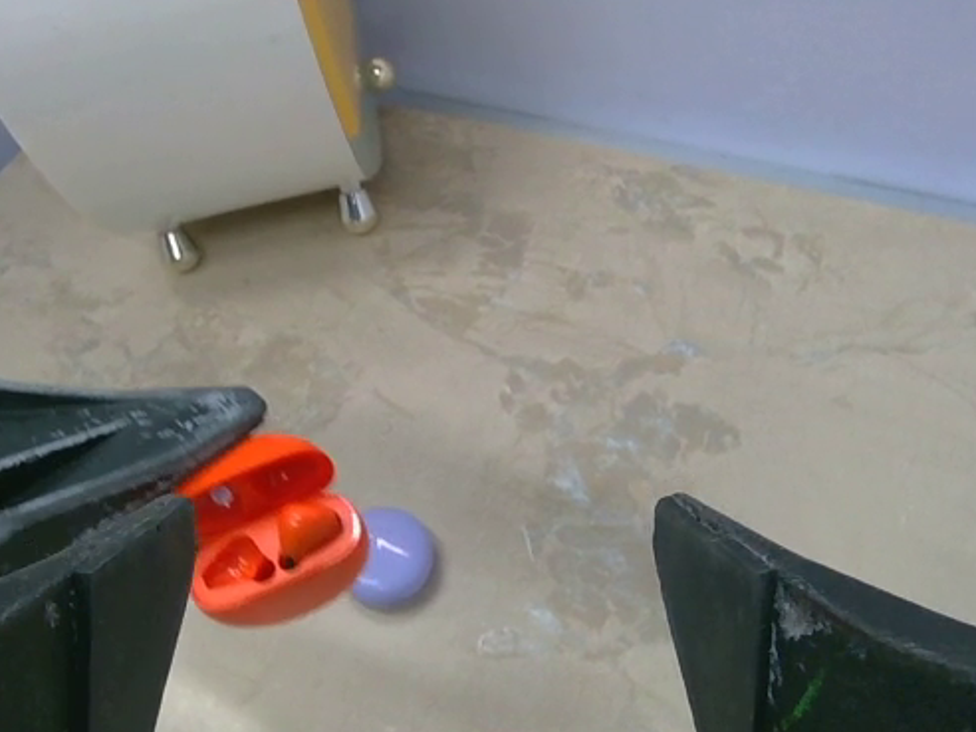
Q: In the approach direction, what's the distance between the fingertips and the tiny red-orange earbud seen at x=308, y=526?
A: roughly 2.9 centimetres
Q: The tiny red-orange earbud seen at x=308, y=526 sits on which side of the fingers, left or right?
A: left
